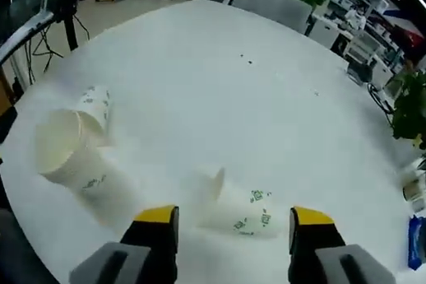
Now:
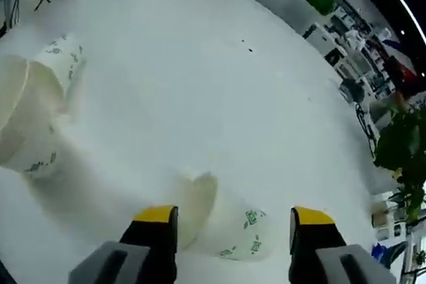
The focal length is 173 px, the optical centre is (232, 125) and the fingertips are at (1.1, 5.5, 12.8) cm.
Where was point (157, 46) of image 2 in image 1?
[170, 77]
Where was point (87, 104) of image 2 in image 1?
[123, 134]
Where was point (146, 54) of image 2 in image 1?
[162, 85]
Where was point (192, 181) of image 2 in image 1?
[212, 179]
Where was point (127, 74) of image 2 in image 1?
[150, 105]
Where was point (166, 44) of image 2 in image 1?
[177, 74]
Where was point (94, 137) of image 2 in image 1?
[132, 158]
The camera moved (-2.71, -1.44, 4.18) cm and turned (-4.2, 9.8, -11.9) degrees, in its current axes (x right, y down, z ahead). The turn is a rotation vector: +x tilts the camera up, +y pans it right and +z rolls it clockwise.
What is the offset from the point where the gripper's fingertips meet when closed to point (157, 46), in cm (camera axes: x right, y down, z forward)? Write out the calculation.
Same point in image 1: (170, 77)
Lens distortion: too large to triangulate
Estimated depth ≈ 24.6 cm
Right of the camera ≈ -12.4 cm
Down from the camera ≈ -13.1 cm
From the fingertips = (right, down, depth) − fingertips = (-12.4, -13.1, 24.6) − (1.1, 5.5, 12.8) = (-13.5, -18.6, 11.8) cm
Would closing now pinch that exact spot? no
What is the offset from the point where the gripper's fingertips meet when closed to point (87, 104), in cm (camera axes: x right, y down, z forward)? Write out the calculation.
Same point in image 1: (123, 134)
Lens distortion: too large to triangulate
Estimated depth ≈ 14.8 cm
Right of the camera ≈ -16.9 cm
Down from the camera ≈ -2.5 cm
From the fingertips = (right, down, depth) − fingertips = (-16.9, -2.5, 14.8) − (1.1, 5.5, 12.8) = (-18.0, -8.0, 2.0) cm
Would closing now pinch that exact spot? no
